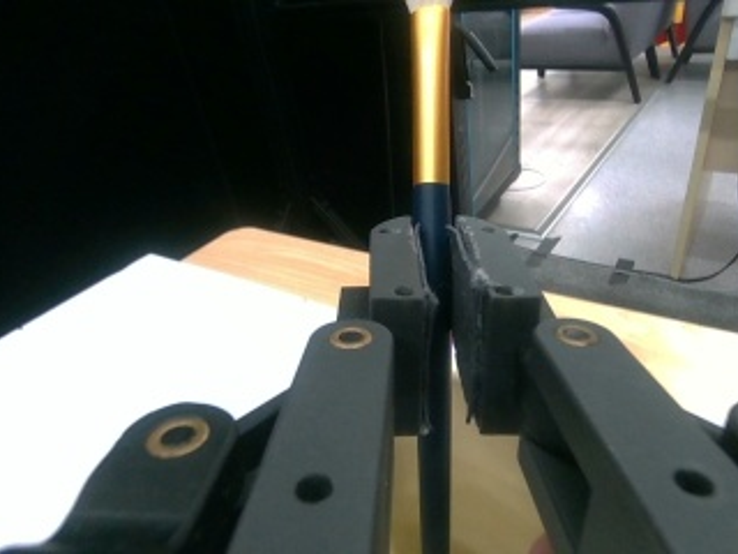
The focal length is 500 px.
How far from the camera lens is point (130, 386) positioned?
336mm

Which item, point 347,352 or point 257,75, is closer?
point 347,352

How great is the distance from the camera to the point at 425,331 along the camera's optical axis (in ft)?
0.28

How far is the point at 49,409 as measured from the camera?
0.33 meters

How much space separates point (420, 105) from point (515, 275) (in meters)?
0.05

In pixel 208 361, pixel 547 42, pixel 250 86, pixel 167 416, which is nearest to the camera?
pixel 167 416

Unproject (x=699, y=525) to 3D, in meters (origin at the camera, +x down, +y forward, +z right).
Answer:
(0.023, 0.044, 0.030)

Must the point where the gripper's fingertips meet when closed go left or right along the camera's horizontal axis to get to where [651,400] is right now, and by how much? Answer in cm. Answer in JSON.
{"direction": "right", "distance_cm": 1.9}

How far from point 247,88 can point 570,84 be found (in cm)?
290.2

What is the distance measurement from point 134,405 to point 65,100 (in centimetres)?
71.4

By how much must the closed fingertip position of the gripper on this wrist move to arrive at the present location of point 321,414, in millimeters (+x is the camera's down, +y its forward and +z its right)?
(10, -51, -21)

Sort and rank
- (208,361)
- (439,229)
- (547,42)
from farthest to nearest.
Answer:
(547,42)
(208,361)
(439,229)

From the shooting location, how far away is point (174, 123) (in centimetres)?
99.6

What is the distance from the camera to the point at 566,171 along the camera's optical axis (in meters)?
2.19

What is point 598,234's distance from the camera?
5.694 ft

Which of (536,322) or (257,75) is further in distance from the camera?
(257,75)

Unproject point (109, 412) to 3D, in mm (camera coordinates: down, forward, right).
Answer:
(84, 320, -161)

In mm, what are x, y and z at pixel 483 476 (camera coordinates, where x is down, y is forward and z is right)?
(97, 241, 56)

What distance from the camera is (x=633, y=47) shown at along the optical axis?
291.7cm

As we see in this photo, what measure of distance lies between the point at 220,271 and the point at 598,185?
6.364 ft

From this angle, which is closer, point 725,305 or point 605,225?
point 725,305

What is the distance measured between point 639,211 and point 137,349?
188.7 cm

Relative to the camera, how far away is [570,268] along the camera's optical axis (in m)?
1.60

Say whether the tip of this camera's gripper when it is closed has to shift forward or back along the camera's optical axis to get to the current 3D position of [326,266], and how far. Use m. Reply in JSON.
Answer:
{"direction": "forward", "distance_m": 0.339}

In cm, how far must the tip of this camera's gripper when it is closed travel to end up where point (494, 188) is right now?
200.5

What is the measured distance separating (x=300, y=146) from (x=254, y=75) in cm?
20.9

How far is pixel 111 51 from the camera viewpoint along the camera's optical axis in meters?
0.88
